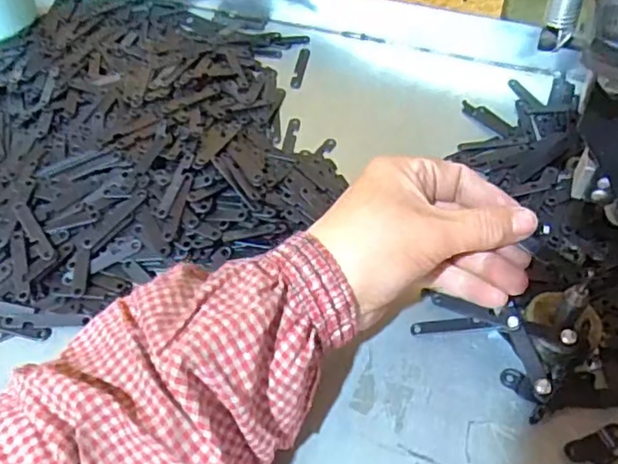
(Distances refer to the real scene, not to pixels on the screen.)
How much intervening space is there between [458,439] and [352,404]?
0.057 metres

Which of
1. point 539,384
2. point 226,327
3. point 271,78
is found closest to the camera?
point 226,327

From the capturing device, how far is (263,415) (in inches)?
10.17

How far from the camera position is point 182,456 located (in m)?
0.230

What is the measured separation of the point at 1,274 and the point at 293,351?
217 millimetres

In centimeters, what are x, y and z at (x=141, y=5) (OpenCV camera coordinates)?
(-16.0, -21.5, 56.7)

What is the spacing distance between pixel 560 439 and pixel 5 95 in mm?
471

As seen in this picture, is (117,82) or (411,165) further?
(117,82)

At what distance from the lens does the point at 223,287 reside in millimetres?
261

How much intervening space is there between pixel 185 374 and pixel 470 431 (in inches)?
6.33

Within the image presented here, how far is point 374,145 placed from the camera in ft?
1.478

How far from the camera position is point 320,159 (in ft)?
1.412

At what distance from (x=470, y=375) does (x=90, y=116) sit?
0.326 meters

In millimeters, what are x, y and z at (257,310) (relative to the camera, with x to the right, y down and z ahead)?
(-21, 32, 247)

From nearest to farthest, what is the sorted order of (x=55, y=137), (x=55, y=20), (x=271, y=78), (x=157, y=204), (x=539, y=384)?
(x=539, y=384), (x=157, y=204), (x=55, y=137), (x=271, y=78), (x=55, y=20)

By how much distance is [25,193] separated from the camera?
1.320 feet

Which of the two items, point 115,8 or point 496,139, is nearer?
point 496,139

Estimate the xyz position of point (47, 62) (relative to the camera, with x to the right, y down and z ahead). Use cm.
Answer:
(-22.3, -14.5, 50.7)

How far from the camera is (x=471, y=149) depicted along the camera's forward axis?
1.444ft

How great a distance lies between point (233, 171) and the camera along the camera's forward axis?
0.394 m

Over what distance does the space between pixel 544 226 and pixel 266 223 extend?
17.7 cm

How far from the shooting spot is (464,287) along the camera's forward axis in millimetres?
314

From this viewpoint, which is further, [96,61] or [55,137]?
[96,61]
